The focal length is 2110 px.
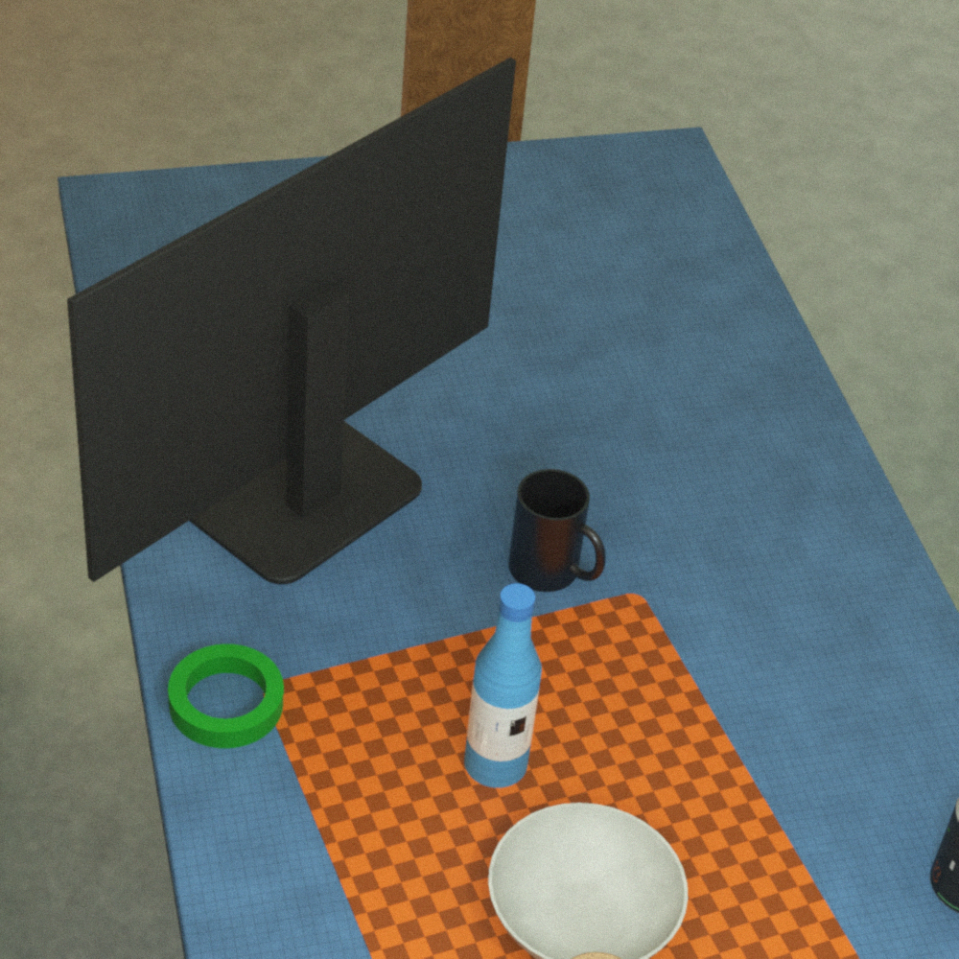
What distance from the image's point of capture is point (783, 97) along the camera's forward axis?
401.5 cm

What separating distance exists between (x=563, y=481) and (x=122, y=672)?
0.977m

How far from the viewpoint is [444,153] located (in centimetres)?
207.4

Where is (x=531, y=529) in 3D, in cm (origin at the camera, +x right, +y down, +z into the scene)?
(5.2, 5.0, 209.7)

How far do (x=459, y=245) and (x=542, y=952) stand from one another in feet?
2.453

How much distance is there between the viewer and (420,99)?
3180 mm

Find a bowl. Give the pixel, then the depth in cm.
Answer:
[587,883], 189.3 cm

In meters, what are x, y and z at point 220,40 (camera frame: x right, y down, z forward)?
(-0.491, -0.831, 4.005)

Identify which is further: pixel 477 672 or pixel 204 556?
pixel 204 556

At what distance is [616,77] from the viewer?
402.0cm

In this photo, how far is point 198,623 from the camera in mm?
2085

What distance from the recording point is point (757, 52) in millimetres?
4121

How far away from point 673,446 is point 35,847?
0.985m

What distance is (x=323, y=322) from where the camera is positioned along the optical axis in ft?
6.632

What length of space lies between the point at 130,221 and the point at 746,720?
992 mm

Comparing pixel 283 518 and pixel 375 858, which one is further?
pixel 283 518

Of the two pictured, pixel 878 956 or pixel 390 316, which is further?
pixel 390 316

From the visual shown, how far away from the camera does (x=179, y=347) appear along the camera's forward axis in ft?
6.282
